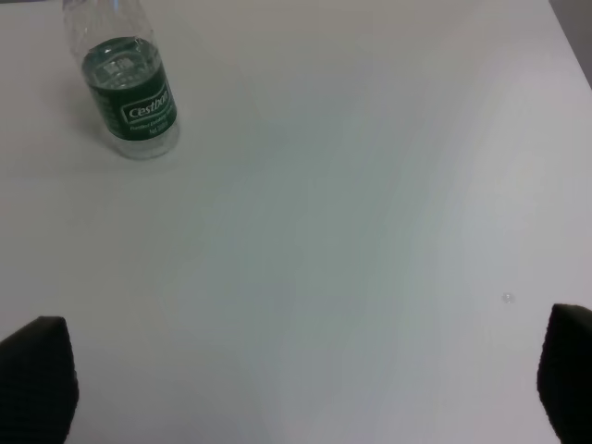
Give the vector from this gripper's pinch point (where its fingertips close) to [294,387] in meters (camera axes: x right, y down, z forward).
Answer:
(-0.004, 0.072, 0.234)

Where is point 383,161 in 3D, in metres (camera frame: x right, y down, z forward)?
(0.075, -0.054, 0.468)

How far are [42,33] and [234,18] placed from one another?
198mm

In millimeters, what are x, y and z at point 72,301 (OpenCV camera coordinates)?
(-155, 53, 393)

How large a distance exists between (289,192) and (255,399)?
0.169 meters

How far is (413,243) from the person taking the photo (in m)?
0.418

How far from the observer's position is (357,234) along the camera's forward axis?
424mm

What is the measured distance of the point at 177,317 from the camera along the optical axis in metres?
0.384

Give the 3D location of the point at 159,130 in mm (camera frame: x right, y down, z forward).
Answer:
(-107, -76, 448)

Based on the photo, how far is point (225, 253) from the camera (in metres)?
0.415

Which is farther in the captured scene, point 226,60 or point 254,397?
point 226,60

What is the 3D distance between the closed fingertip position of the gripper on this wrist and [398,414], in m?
0.246

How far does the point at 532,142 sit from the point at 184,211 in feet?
0.976

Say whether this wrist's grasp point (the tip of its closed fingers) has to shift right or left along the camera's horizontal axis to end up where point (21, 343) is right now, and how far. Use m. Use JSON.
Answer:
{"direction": "left", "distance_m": 0.054}

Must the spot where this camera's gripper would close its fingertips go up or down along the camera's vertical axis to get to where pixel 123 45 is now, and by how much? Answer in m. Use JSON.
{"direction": "up", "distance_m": 0.156}

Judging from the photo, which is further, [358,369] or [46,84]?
[46,84]

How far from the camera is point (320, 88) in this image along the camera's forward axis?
52.5cm

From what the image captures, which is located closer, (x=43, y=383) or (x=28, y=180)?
(x=43, y=383)

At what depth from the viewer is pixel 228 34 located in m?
0.576

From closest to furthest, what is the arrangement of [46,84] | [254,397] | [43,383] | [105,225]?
1. [43,383]
2. [254,397]
3. [105,225]
4. [46,84]

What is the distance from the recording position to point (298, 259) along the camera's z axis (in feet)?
1.349

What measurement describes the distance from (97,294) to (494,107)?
0.371 m

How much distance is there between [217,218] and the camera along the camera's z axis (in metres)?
0.435

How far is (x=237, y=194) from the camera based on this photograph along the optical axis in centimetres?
44.9

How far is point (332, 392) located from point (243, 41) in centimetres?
37.2

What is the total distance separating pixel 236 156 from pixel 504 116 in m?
0.240

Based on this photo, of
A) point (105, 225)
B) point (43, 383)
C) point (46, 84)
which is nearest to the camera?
point (43, 383)
